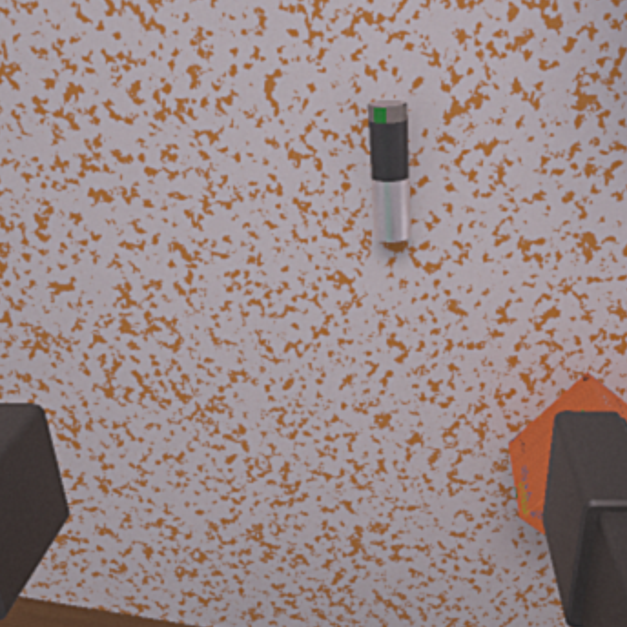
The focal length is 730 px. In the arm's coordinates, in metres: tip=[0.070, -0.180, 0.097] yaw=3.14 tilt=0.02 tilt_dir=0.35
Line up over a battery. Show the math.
Battery: pixel (389, 170)
Going straight down, the gripper lands at: (374, 191)
Offset right in the picture ≈ 0.005 m
Offset up in the picture ≈ 0.008 m
Picture right, in the arm's axes = (cos(yaw), sin(yaw)) = (cos(3.14), sin(3.14)) = (-1.000, 0.002)
Picture up, in the arm's axes = (-sin(yaw), cos(yaw)) = (-0.002, -1.000)
Move = offset right * picture right + offset up * picture up = 0.005 * (-1.000, 0.002) + 0.008 * (-0.002, -1.000) = (-0.005, -0.008) m
Target = tip + move = (0.070, -0.180) + (-0.005, -0.008) = (0.065, -0.188) m
Distance to move = sqrt((-0.005)^2 + (-0.008)^2) = 0.009 m
Lined up to begin with (within 0.02 m)? 0.009 < 0.02, so yes
